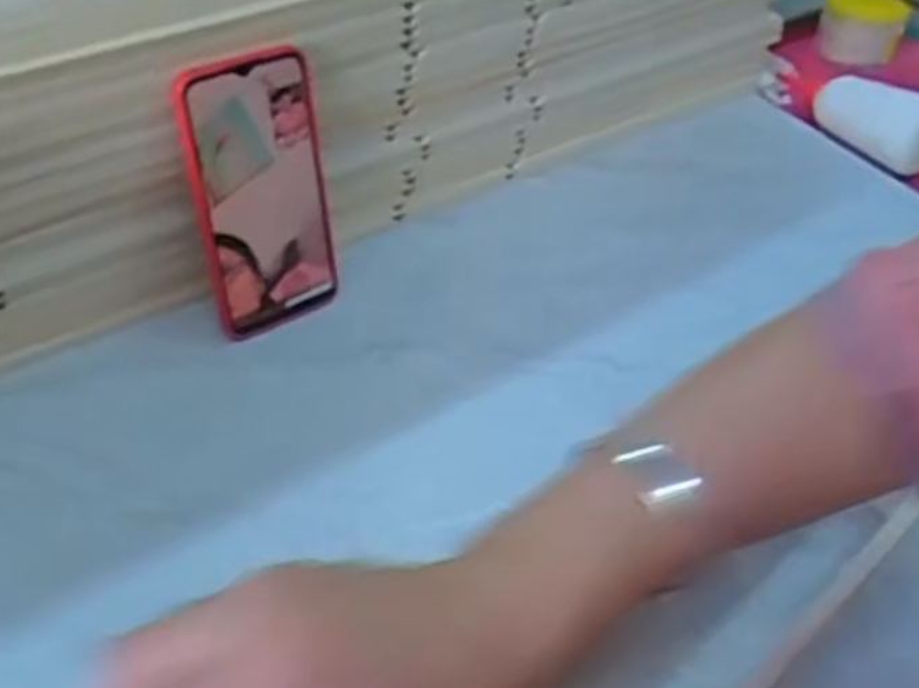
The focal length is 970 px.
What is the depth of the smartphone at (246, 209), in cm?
55.7
